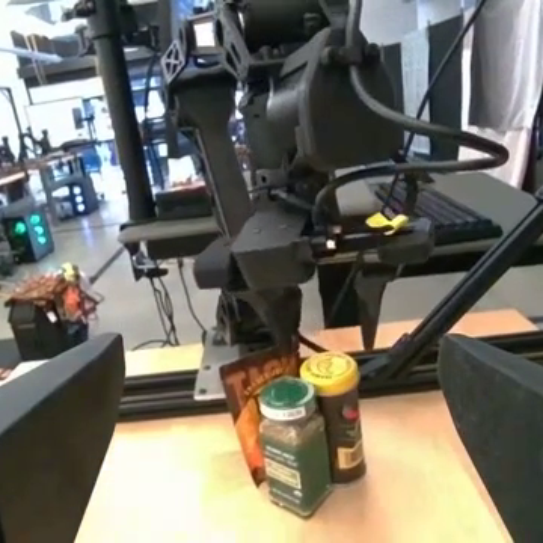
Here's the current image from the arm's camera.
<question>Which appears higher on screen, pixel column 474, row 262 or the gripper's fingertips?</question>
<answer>In the picture, pixel column 474, row 262 appears higher than the gripper's fingertips.</answer>
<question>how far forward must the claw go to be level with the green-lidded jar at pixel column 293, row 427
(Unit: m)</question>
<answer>About 0.220 m, forward only.</answer>
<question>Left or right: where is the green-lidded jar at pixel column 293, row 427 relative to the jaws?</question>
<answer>right</answer>
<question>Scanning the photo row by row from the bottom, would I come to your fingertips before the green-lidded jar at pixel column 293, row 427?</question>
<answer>No.</answer>
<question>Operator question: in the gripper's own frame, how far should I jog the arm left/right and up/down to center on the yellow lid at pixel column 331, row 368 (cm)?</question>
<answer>You'd move 6.6 cm to the right and 15.8 cm down.</answer>
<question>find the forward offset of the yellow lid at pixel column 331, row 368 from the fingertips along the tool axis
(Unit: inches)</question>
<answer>10.4 in.</answer>
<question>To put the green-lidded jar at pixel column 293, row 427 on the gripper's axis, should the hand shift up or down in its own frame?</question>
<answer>Move the gripper down.</answer>
